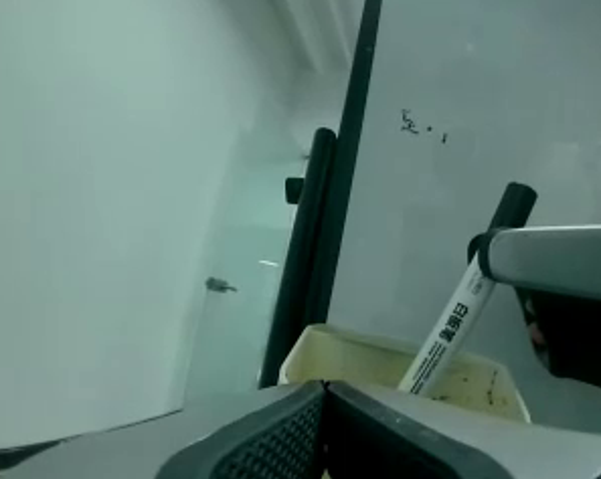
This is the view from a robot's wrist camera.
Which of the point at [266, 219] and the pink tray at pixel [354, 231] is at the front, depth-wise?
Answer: I don't see a pink tray.
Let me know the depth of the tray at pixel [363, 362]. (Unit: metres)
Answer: About 0.17 m.
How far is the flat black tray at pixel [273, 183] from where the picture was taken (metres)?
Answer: I don't see the flat black tray anywhere in the frame.
